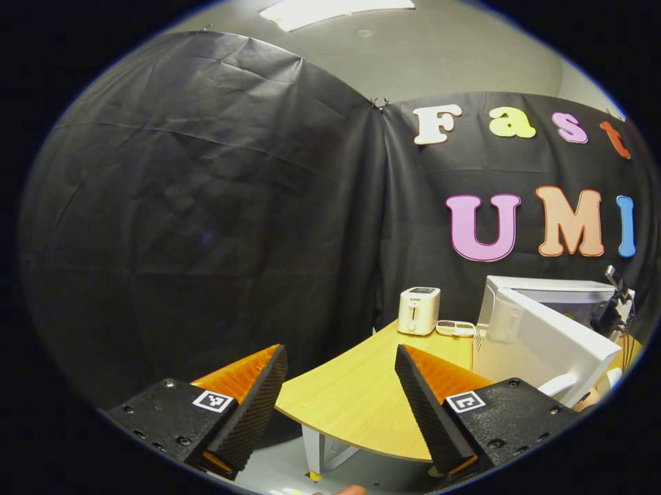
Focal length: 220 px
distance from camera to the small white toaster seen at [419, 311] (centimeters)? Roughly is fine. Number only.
64
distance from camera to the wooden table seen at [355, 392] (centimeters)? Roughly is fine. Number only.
34
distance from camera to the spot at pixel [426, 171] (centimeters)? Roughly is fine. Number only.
88
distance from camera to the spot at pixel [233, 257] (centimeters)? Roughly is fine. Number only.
46
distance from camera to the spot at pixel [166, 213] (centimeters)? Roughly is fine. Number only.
35
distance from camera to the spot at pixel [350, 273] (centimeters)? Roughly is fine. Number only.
83
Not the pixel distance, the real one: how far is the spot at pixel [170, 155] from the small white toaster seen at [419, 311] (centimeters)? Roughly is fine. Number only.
83
